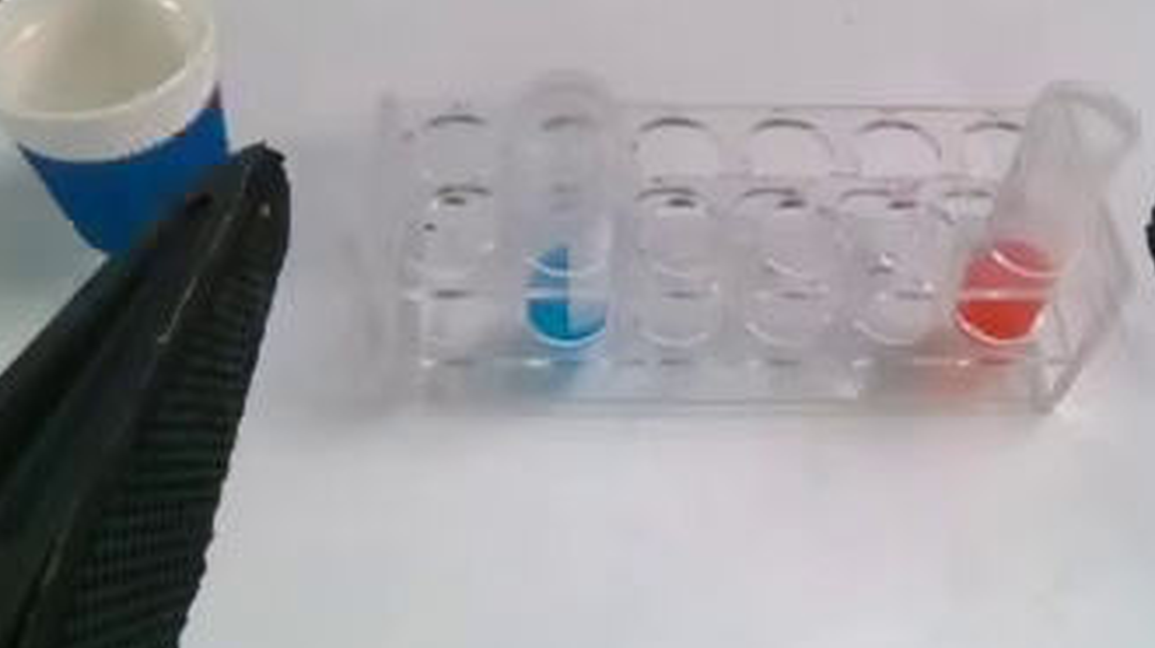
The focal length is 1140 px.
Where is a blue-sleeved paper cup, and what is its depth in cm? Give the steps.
Position in the image: (92, 71)
Edges: (25, 154), (210, 16)
Span in pixels = √((210 - 25)² + (154 - 16)²) = 231 px
True span ≈ 7.3 cm
Depth = focal length × true span / span in pixels = 1140 × 7.3 / 231 = 36.0 cm
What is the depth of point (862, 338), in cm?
38.2
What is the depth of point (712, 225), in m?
0.36
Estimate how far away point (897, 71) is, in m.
0.50
